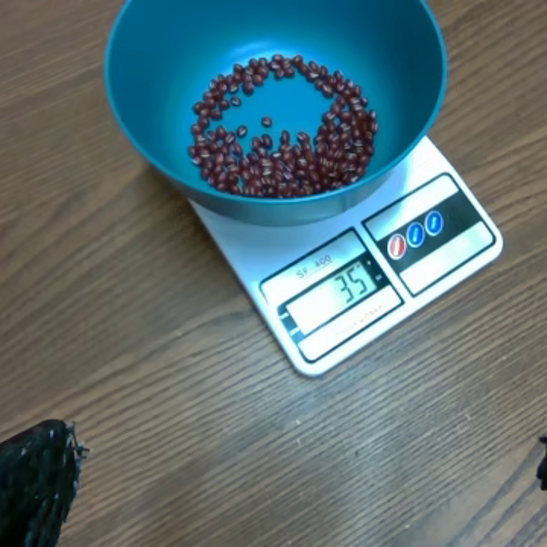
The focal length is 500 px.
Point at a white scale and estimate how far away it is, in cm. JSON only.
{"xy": [338, 274], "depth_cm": 29.3}
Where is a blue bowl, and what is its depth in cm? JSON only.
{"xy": [180, 40], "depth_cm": 28.3}
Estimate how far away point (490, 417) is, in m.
0.286
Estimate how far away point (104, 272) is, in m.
0.310
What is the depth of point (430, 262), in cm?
30.0
